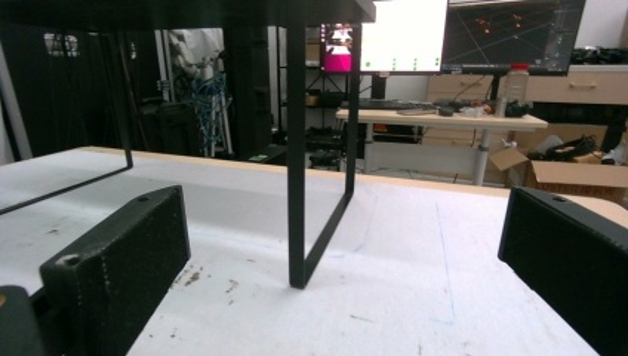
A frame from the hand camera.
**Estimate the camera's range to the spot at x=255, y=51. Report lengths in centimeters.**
242.3

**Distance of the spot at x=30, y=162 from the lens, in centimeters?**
54.7

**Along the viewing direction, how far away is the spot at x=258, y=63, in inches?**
97.0

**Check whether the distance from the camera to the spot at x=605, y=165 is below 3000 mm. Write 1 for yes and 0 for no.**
1

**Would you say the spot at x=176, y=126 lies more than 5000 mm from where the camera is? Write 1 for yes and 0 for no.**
0

